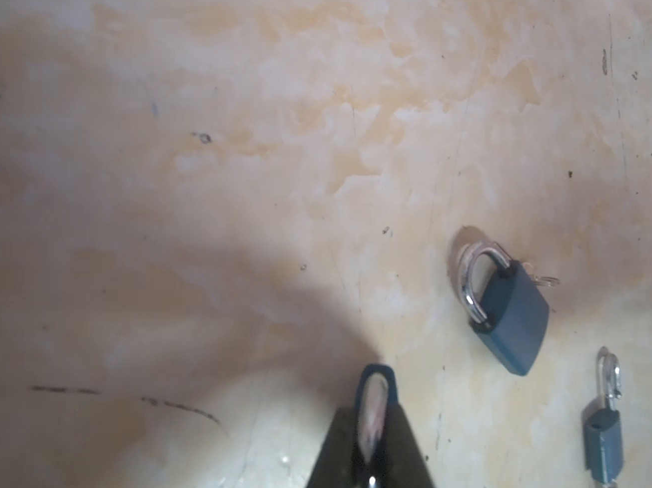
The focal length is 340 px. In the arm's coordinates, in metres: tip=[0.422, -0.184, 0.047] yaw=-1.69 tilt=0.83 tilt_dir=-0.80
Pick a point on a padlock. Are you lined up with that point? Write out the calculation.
Padlock: at (509, 313)
Where the gripper would land, going straight down: (310, 395)
Offset right in the picture ~ 0.101 m
Offset up in the picture ~ 0.024 m
Picture right, in the arm's axes = (cos(yaw), sin(yaw)) = (cos(-1.69), sin(-1.69)) = (-0.119, -0.993)
Picture up, in the arm's axes = (-sin(yaw), cos(yaw)) = (0.993, -0.119)
Move = offset right * picture right + offset up * picture up = 0.101 * (-0.119, -0.993) + 0.024 * (0.993, -0.119) = (0.012, -0.103) m
New position = tip + move = (0.422, -0.184) + (0.012, -0.103) = (0.434, -0.287) m
Distance to move = sqrt(0.012**2 + (-0.103)**2) = 0.104 m
Lined up (within 0.02 m)? 0.104 >= 0.02, so no
